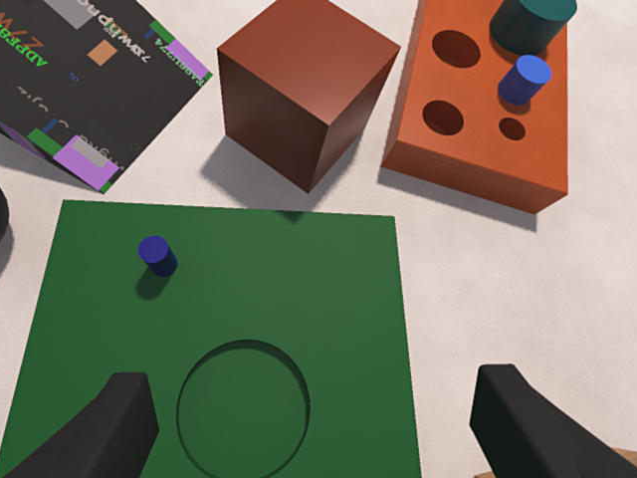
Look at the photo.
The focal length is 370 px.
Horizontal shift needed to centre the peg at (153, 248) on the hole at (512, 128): 15.9 centimetres
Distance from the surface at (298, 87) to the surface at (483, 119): 9.2 centimetres
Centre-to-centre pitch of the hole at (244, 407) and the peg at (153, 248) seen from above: 5.8 centimetres
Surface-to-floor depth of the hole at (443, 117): 1.5 centimetres
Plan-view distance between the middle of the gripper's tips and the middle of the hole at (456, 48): 17.4 centimetres
